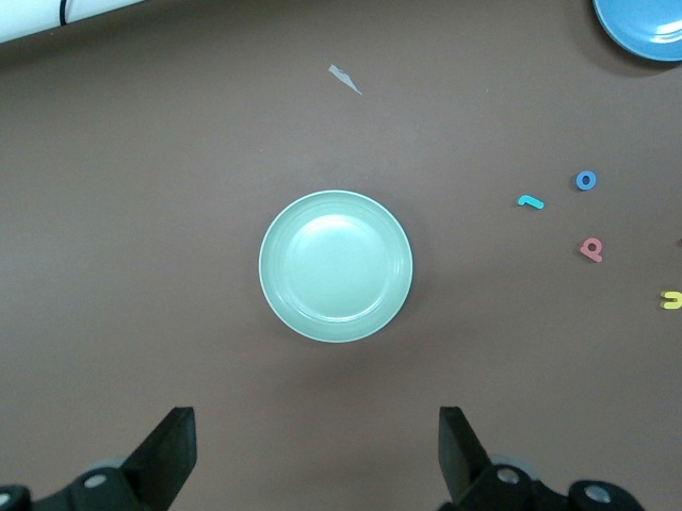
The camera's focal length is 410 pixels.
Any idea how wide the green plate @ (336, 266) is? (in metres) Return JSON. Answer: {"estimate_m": 0.20}
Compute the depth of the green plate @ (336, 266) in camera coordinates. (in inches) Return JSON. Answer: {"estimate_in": 22}
